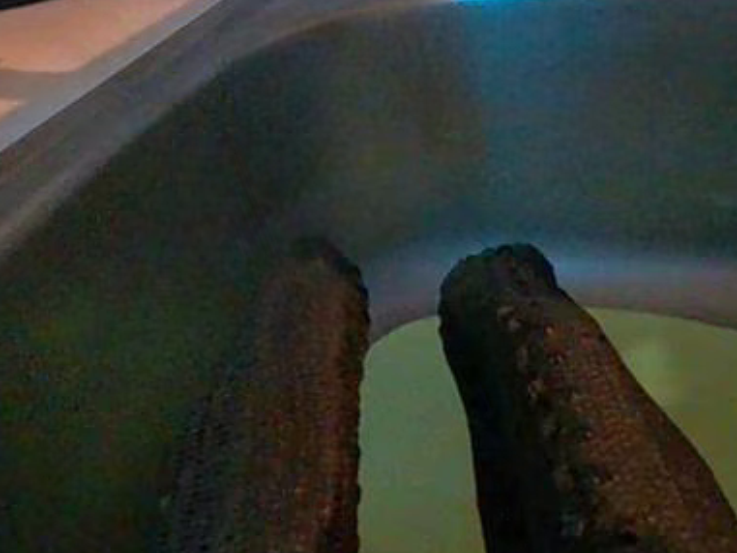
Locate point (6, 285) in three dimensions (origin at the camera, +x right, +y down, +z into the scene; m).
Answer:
(-0.101, 0.002, 0.214)

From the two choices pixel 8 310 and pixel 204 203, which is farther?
pixel 204 203

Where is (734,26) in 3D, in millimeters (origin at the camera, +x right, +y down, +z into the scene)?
(166, -114, 343)

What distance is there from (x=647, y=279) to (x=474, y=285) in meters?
0.35

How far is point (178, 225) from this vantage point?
0.29 metres

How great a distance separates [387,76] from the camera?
371 mm

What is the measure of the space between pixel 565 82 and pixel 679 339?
138 millimetres

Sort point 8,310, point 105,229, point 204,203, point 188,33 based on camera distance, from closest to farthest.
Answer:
point 8,310 < point 105,229 < point 204,203 < point 188,33

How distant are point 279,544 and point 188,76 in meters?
0.29

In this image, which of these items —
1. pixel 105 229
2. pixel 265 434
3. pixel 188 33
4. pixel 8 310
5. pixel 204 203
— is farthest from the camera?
pixel 188 33

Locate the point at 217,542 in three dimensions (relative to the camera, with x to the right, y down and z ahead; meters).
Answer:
(-0.011, 0.019, 0.058)

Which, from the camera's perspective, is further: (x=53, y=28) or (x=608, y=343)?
(x=53, y=28)

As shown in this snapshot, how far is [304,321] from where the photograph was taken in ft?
0.26

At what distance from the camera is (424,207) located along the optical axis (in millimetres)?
402

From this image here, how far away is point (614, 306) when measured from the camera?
406mm

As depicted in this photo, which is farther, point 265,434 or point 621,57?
point 621,57

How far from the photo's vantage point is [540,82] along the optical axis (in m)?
0.38

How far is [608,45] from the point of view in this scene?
1.184 feet

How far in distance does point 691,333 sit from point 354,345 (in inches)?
13.50

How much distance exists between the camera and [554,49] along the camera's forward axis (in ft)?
1.20

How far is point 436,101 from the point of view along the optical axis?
0.38 m

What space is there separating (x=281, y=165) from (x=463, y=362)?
27.4 cm
